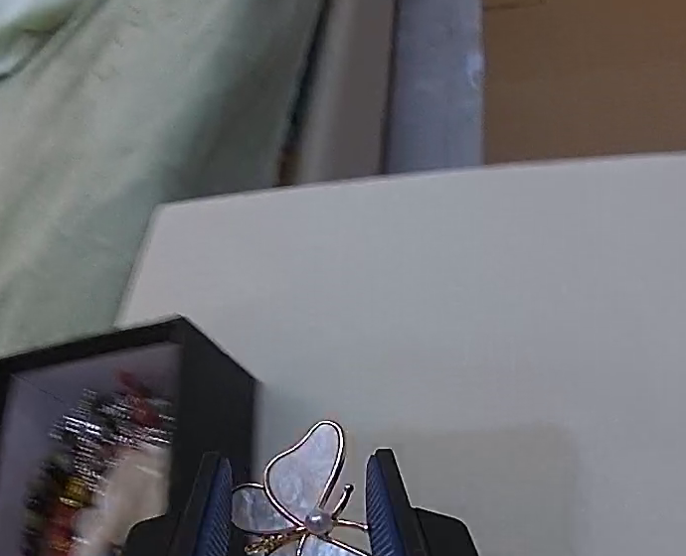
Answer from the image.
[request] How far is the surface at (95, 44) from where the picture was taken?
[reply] Roughly 20.7 in.
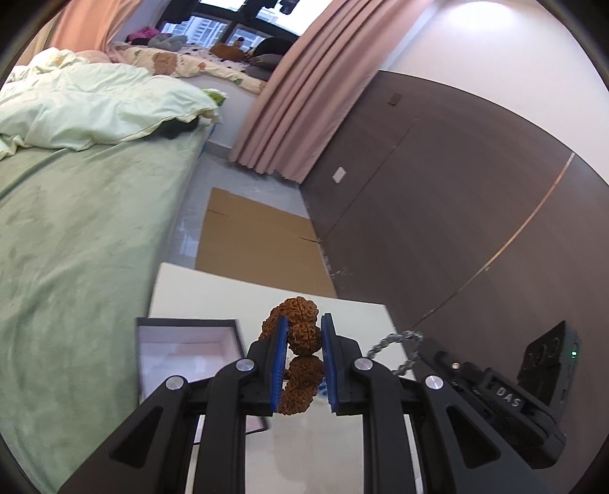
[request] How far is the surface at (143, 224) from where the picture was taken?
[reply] Roughly 12.3 in.
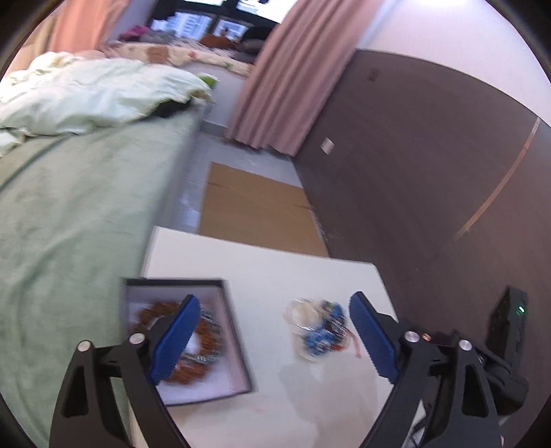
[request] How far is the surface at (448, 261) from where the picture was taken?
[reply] Roughly 21.3 in.
